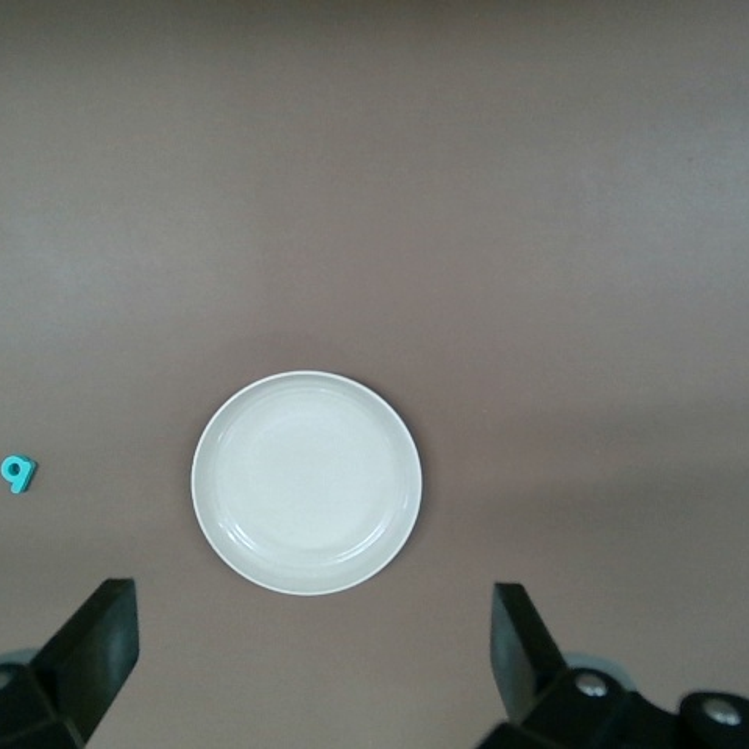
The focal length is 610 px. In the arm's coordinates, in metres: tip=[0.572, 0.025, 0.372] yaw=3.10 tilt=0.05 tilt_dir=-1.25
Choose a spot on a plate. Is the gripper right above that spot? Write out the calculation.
Plate: pixel (305, 482)
Going straight down, the gripper lands at: (350, 414)
Offset right in the picture ≈ -0.041 m
Offset up in the picture ≈ -0.062 m
Picture right, in the arm's axes = (cos(yaw), sin(yaw)) = (cos(3.10), sin(3.10)) = (-0.999, 0.042)
Picture up, in the arm's axes = (-sin(yaw), cos(yaw)) = (-0.042, -0.999)
Move = offset right × picture right + offset up × picture up = -0.041 × (-0.999, 0.042) + (-0.062) × (-0.042, -0.999) = (0.044, 0.060) m
Goal = tip + move = (0.572, 0.025) + (0.044, 0.060) = (0.616, 0.085) m
Distance to move = √(0.044² + 0.060²) = 0.074 m
Lined up (within 0.02 m)? 0.074 ≥ 0.02, so no
